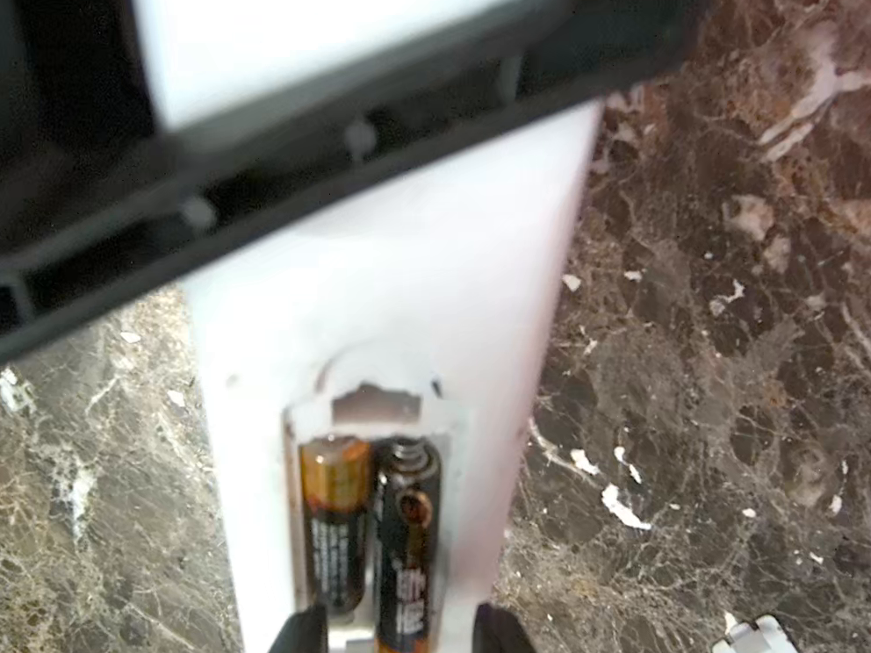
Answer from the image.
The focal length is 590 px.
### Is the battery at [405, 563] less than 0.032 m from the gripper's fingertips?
yes

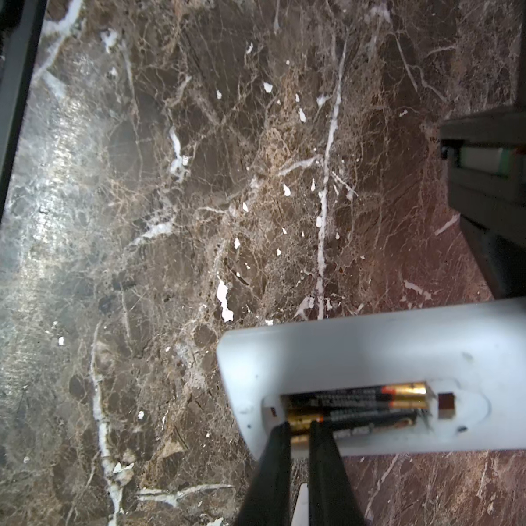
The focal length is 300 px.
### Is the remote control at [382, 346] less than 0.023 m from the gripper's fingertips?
no

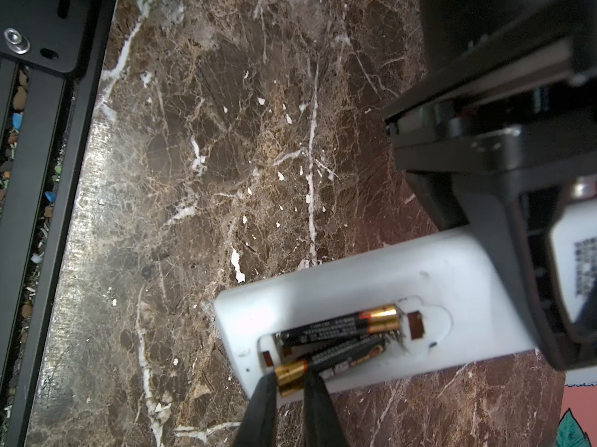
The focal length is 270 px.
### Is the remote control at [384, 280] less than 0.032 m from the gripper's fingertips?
no

